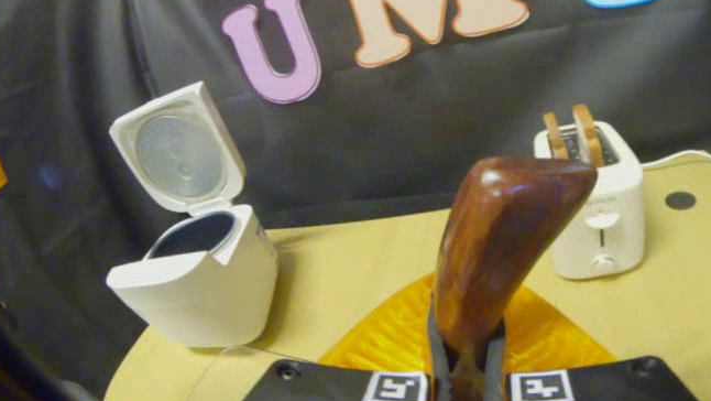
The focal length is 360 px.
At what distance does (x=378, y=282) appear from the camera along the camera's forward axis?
578 mm

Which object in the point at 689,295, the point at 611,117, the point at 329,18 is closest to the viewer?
the point at 689,295

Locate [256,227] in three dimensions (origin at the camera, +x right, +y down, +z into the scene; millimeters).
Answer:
(-178, 59, 615)

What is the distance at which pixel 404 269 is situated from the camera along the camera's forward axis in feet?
1.91

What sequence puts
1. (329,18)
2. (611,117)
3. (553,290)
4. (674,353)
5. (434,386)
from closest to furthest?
(434,386), (674,353), (553,290), (611,117), (329,18)

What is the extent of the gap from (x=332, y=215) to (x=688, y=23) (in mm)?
981

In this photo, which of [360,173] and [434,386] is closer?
[434,386]

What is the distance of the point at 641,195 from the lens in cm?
31.0

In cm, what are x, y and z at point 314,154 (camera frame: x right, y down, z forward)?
(-10.7, -12.6, 89.1)

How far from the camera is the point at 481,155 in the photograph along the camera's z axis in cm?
72.2

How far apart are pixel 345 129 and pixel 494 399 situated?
0.79 meters

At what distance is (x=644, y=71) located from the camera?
45.3 cm

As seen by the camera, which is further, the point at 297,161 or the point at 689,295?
the point at 297,161

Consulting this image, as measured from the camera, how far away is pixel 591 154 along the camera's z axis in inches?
14.62

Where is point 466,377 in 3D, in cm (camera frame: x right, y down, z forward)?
(2.8, 6.4, 9.4)

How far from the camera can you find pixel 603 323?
0.32 meters

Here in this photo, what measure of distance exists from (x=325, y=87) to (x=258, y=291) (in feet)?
1.70

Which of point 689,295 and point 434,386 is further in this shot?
point 689,295

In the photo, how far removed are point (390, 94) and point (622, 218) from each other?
0.55 meters

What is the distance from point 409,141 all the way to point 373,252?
11.65 inches

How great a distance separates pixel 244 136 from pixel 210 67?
0.24m

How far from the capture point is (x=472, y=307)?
90 millimetres

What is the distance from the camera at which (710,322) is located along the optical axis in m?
0.23
